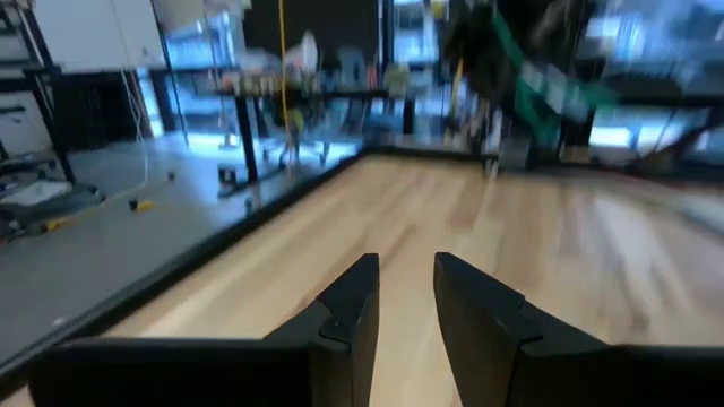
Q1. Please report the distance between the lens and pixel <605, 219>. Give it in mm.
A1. 513 millimeters

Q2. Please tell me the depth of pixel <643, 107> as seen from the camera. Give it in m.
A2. 0.891 meters

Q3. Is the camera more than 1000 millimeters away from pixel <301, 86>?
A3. Yes

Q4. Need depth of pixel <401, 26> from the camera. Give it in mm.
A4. 3285 millimeters

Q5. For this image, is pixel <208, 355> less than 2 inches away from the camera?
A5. Yes

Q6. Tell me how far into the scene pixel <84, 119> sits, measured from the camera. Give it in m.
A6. 4.180 meters

